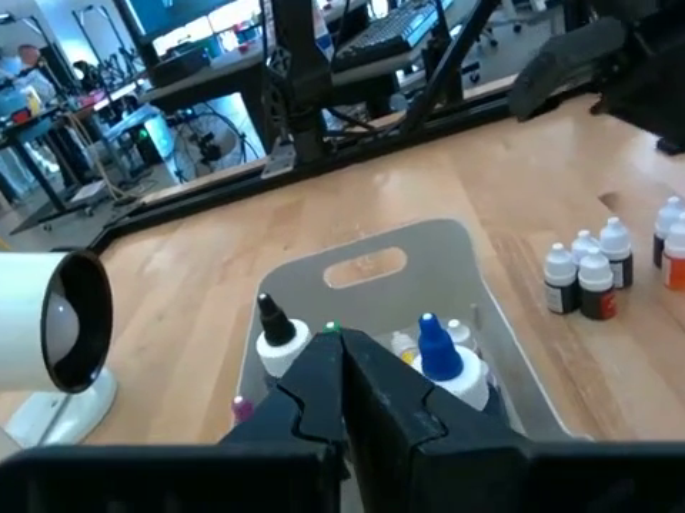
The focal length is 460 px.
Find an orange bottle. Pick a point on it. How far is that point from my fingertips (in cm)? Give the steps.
Where the fingertips would meet: at (334, 343), depth ≈ 11.0 cm
Orange bottle: at (682, 254), depth ≈ 26.9 cm
Ahead = object depth - fingertip depth = 26.9 - 11.0 = 15.9 cm
Right of the fingertips ≈ 21.9 cm
Down from the fingertips ≈ -2.4 cm
Total distance = √(ahead² + right² + down²) = √(15.9² + 21.9² + (-2.4)²) = 27.2 cm
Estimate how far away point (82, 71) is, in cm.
399.1
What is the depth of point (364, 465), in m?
0.085
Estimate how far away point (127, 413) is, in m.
0.380
